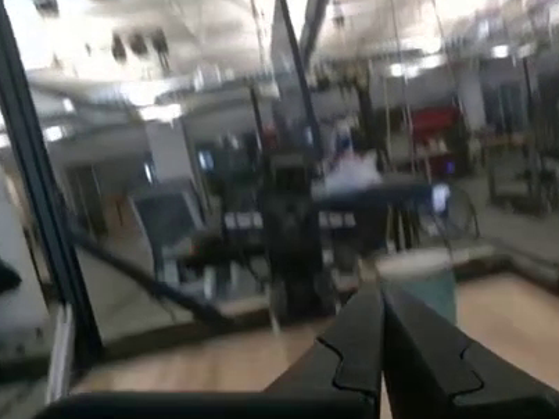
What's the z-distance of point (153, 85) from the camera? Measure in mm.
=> around 4354 mm
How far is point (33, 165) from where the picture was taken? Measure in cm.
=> around 74.7 cm
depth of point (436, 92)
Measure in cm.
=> around 443.6 cm
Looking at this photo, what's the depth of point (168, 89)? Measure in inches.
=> around 171.3 in
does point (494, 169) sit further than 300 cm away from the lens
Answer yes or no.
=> yes
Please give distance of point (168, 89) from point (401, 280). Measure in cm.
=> around 418.3 cm
